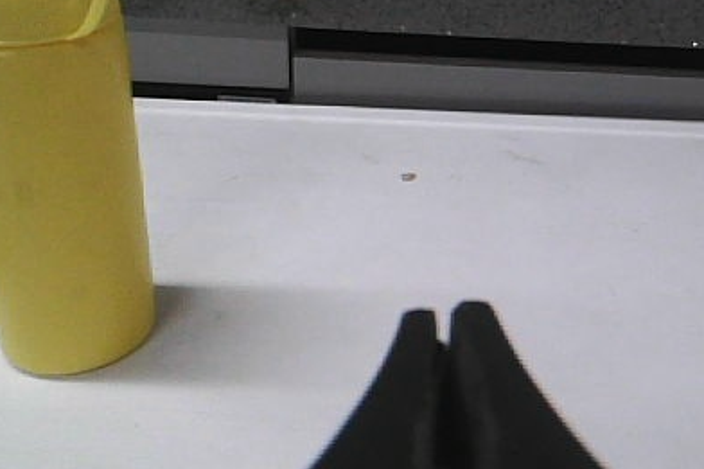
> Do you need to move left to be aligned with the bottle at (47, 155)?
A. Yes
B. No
A
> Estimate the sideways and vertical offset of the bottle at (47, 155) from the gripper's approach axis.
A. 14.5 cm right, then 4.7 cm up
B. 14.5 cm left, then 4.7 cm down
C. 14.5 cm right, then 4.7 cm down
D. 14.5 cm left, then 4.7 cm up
B
